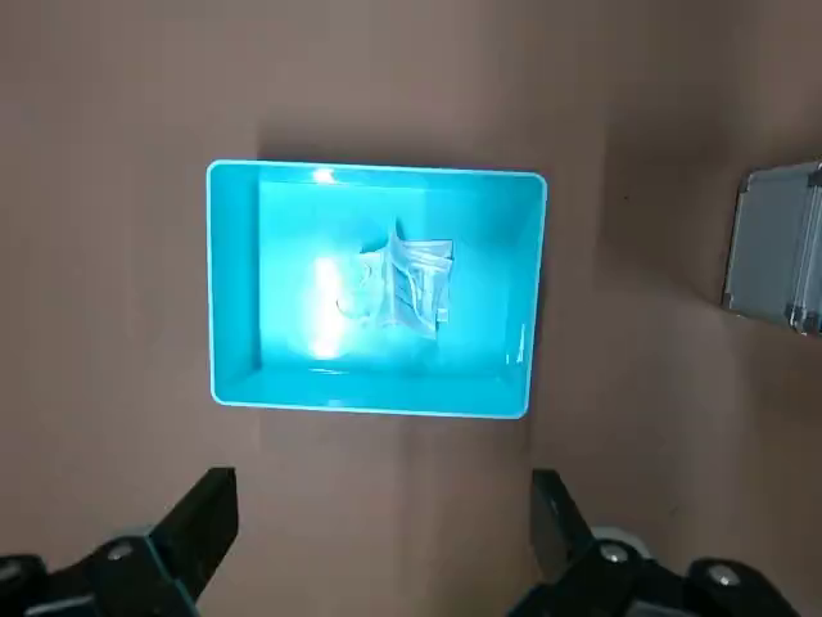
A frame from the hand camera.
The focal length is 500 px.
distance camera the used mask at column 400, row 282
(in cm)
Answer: 56 centimetres
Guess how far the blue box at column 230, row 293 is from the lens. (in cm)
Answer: 52 centimetres
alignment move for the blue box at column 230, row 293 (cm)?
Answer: 19 centimetres left; 3 centimetres up
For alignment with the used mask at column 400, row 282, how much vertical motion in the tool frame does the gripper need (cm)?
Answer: 4 centimetres up
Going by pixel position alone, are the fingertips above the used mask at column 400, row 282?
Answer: no
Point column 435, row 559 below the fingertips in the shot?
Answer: yes
